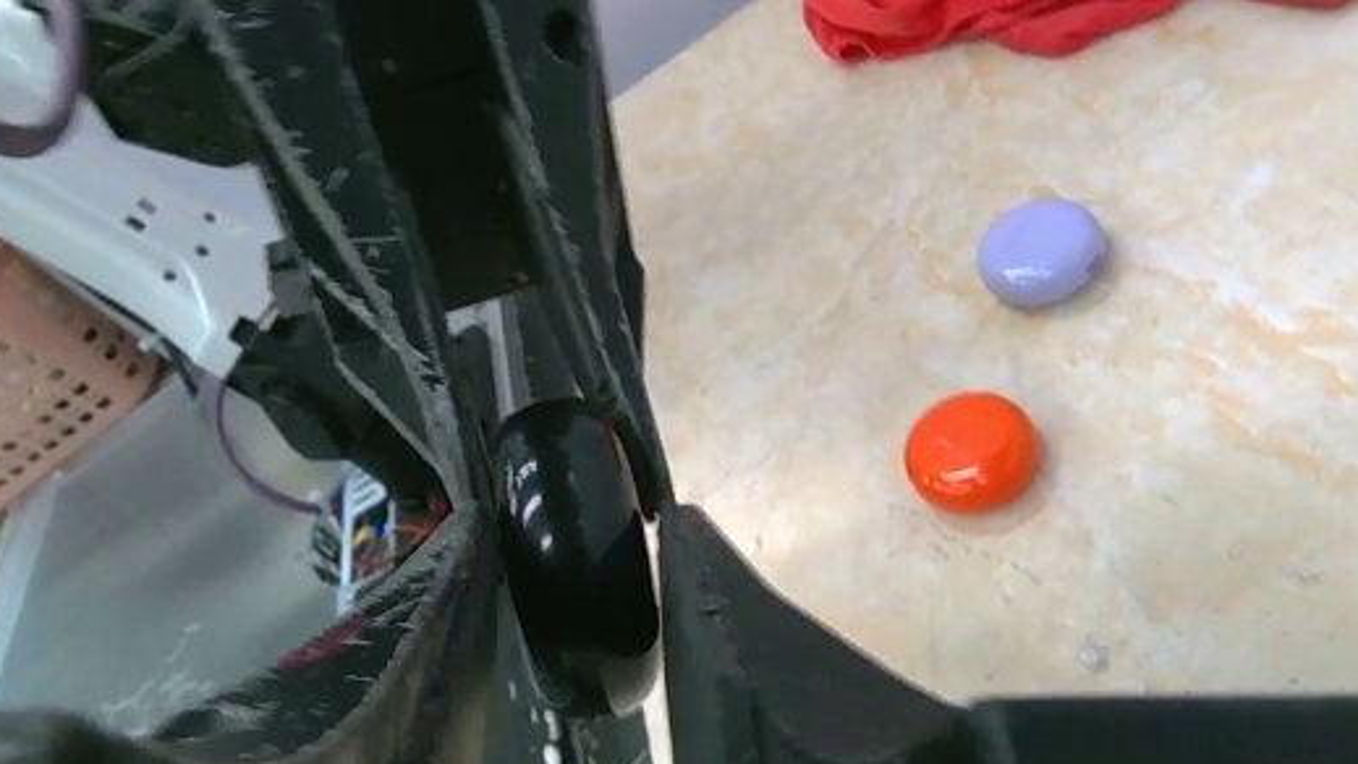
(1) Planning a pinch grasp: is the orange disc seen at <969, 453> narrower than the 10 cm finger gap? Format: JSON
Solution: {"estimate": true}
